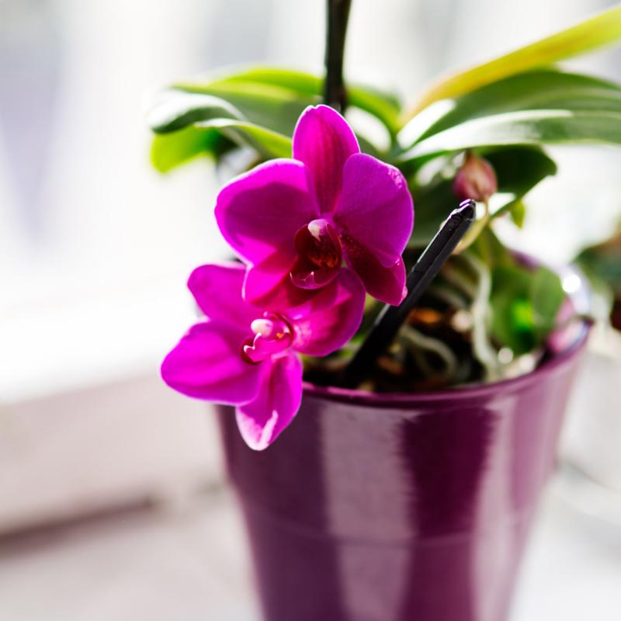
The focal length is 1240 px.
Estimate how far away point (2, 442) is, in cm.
60.6
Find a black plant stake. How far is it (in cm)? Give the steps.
Location: (414, 292)
Opposite edges: (345, 385), (473, 200)
Size in pixels = sqrt((473 - 345)^2 + (385 - 200)^2) = 225 px
Real size: about 7.1 cm
Depth = focal length * real size / size in pixels = 1240 * 7.1 / 225 = 39.1 cm
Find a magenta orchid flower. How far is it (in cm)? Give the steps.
Location: (318, 217)
Opposite edges: (225, 237), (410, 197)
Size in pixels = sqrt((410 - 225)^2 + (237 - 197)^2) = 189 px
Real size: about 5.6 cm
Depth = focal length * real size / size in pixels = 1240 * 5.6 / 189 = 36.7 cm
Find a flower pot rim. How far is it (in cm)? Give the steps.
Location: (455, 391)
Opposite edges: (306, 393), (583, 347)
Size in pixels = sqrt((583 - 306)^2 + (393 - 347)^2) = 281 px
Real size: about 9.6 cm
Depth = focal length * real size / size in pixels = 1240 * 9.6 / 281 = 42.4 cm
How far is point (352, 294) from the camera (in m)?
0.372
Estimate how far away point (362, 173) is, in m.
0.364
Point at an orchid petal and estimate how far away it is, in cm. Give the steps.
Location: (375, 208)
Opposite edges: (360, 153), (391, 265)
Size in pixels = sqrt((391 - 360)^2 + (265 - 153)^2) = 116 px
Real size: about 3.4 cm
Depth = focal length * real size / size in pixels = 1240 * 3.4 / 116 = 36.3 cm
